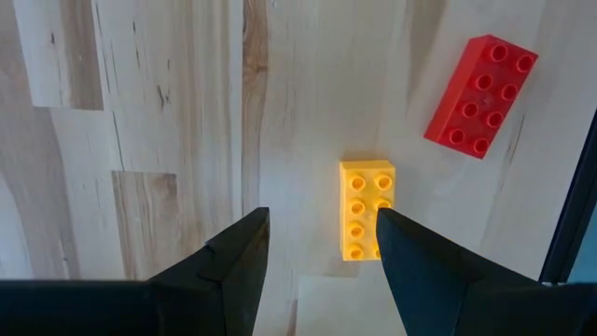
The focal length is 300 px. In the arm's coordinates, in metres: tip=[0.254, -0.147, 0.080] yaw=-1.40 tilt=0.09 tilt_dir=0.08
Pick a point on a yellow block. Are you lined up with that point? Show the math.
Yellow block: at (366, 206)
Going straight down, the gripper lands at: (315, 163)
Offset right in the picture ≈ 0.030 m
Offset up in the picture ≈ -0.024 m
Picture right, in the arm's axes = (cos(yaw), sin(yaw)) = (cos(-1.40), sin(-1.40)) = (0.170, -0.985)
Picture up, in the arm's axes = (-sin(yaw), cos(yaw)) = (0.985, 0.170)
Move = offset right × picture right + offset up × picture up = 0.030 × (0.170, -0.985) + (-0.024) × (0.985, 0.170) = (-0.019, -0.034) m
Target = tip + move = (0.254, -0.147) + (-0.019, -0.034) = (0.235, -0.181) m
Distance to move = √((-0.019)² + (-0.034)²) = 0.039 m
Lined up (within 0.02 m)? 0.039 ≥ 0.02, so no
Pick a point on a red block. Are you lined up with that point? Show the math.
Red block: at (479, 93)
Going straight down, the gripper lands at: (315, 163)
Offset right in the picture ≈ 0.091 m
Offset up in the picture ≈ 0.044 m
Picture right, in the arm's axes = (cos(yaw), sin(yaw)) = (cos(-1.40), sin(-1.40)) = (0.170, -0.985)
Picture up, in the arm's axes = (-sin(yaw), cos(yaw)) = (0.985, 0.170)
Move = offset right × picture right + offset up × picture up = 0.091 × (0.170, -0.985) + 0.044 × (0.985, 0.170) = (0.059, -0.082) m
Target = tip + move = (0.254, -0.147) + (0.059, -0.082) = (0.313, -0.229) m
Distance to move = √(0.059² + (-0.082)²) = 0.101 m
Lined up (within 0.02 m)? 0.101 ≥ 0.02, so no
